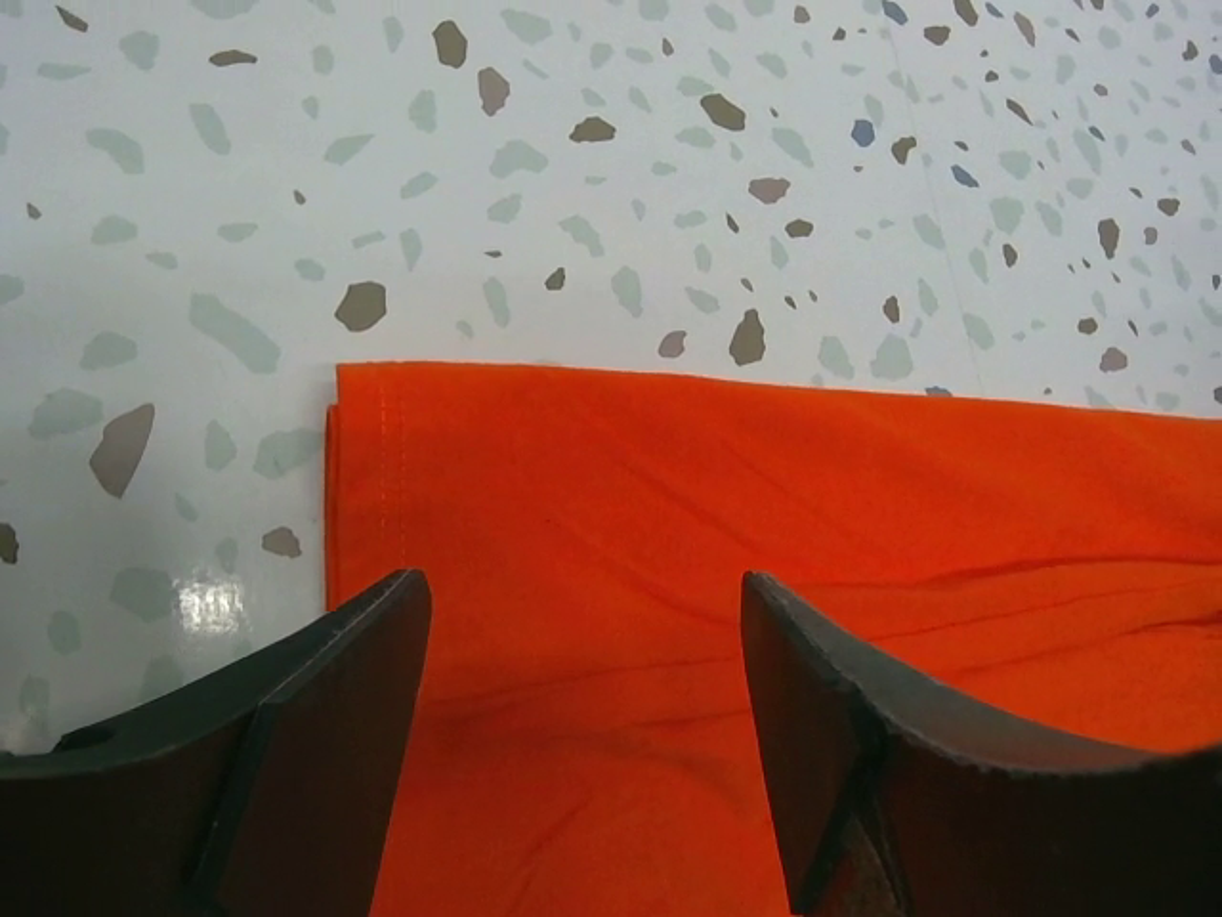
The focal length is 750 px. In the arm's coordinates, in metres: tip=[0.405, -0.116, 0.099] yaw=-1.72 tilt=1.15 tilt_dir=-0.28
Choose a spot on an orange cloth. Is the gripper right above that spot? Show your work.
Orange cloth: pixel (1028, 549)
Spot straight below the gripper: (511, 620)
Error right in the image ≈ 0.208 m
Error up in the image ≈ 0.033 m
Image right, in the arm's axes = (cos(yaw), sin(yaw)) = (cos(-1.72), sin(-1.72)) = (-0.149, -0.989)
Image up, in the arm's axes = (-sin(yaw), cos(yaw)) = (0.989, -0.149)
Move = error right × image right + error up × image up = 0.208 × (-0.149, -0.989) + 0.033 × (0.989, -0.149) = (0.002, -0.211) m
Target = tip + move = (0.405, -0.116) + (0.002, -0.211) = (0.407, -0.327) m
Distance to move = √(0.002² + (-0.211)²) = 0.211 m
Lined up (within 0.02 m)? 0.211 ≥ 0.02, so no
